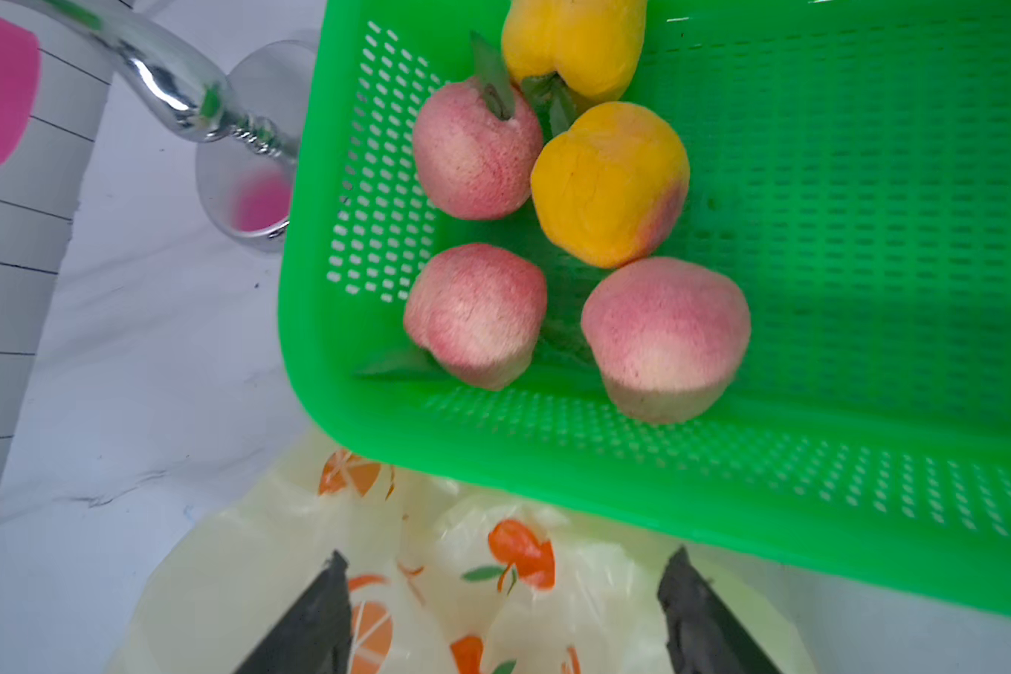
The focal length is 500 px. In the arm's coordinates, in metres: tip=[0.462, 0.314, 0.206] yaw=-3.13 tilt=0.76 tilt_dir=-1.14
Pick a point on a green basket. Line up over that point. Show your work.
Green basket: at (896, 482)
Spot straight below the gripper: (597, 523)
Offset right in the image ≈ 0.097 m
Offset up in the image ≈ 0.014 m
Image right, in the arm's axes = (cos(yaw), sin(yaw)) = (cos(-3.13), sin(-3.13)) = (-1.000, -0.012)
Image up, in the arm's axes = (-sin(yaw), cos(yaw)) = (0.012, -1.000)
Move = offset right × image right + offset up × image up = 0.097 × (-1.000, -0.012) + 0.014 × (0.012, -1.000) = (-0.097, -0.015) m
Target = tip + move = (0.462, 0.314) + (-0.097, -0.015) = (0.365, 0.299) m
Length of the move = √((-0.097)² + (-0.015)²) = 0.098 m
Lined up to begin with (within 0.02 m)? 0.098 ≥ 0.02, so no
